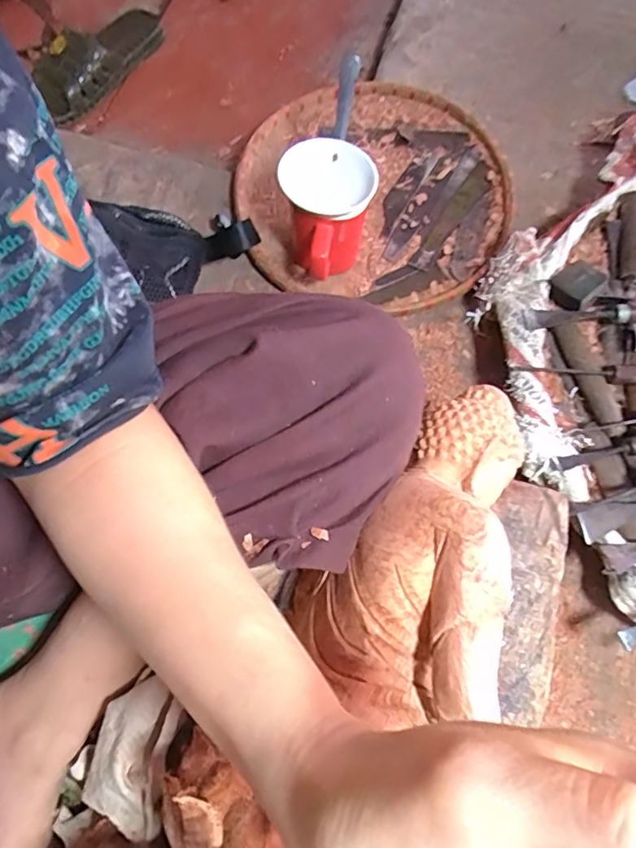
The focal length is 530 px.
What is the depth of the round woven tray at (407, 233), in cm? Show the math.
Endpoints: (231, 198), (513, 198)
Real span ≈ 32.4 cm
Apparent span = 513 − 231 = 282 px
Depth = focal length × real span ÷ apparent span = 530 × 32.4 ÷ 282 = 60.9 cm
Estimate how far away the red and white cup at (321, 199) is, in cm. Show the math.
Endpoints: (321, 137), (321, 280)
Real span ≈ 14.0 cm
Apparent span = 280 − 137 = 143 px
Depth = focal length × real span ÷ apparent span = 530 × 14.0 ÷ 143 = 51.9 cm
